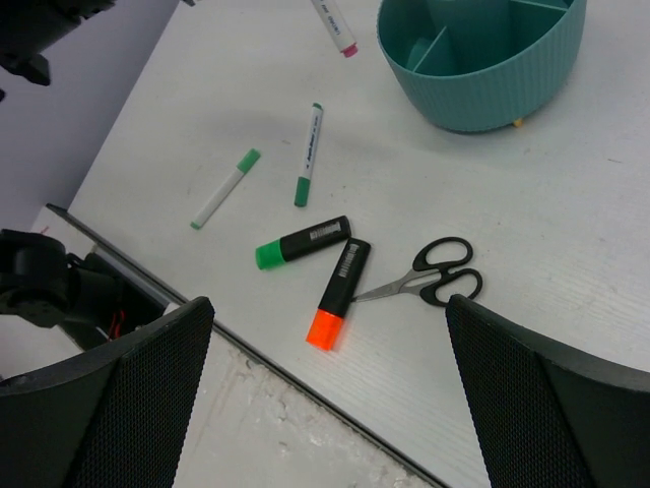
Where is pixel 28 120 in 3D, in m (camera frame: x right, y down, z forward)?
(-0.476, -0.203, 0.618)

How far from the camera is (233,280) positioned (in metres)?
0.44

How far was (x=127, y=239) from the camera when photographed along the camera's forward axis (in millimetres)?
556

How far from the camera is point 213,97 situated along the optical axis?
0.56 m

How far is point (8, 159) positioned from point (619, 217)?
0.80 m

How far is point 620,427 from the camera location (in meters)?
0.06

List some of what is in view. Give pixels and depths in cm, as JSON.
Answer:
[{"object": "green cap", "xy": [248, 160], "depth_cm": 47.6}, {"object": "small scissors", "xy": [432, 280], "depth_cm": 33.7}, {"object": "orange highlighter", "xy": [338, 294], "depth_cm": 36.1}, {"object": "green pen", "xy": [309, 155], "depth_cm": 43.3}, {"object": "green highlighter", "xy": [303, 242], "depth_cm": 39.5}, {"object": "table", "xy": [569, 224], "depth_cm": 30.1}]

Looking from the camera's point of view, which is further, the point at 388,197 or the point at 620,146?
the point at 388,197

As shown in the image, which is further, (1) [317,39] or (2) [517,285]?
(1) [317,39]

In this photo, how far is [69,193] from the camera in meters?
0.70

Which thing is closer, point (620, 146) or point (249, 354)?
point (620, 146)

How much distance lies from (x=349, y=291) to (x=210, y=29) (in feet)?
1.63

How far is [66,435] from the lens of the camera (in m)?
0.07

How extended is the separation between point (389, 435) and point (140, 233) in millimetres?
421

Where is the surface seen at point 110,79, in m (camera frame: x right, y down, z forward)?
(-0.386, -0.295, 0.684)

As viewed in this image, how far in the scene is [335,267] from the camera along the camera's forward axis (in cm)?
37.3

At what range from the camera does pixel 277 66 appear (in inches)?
20.16

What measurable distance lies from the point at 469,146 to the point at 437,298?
0.458ft
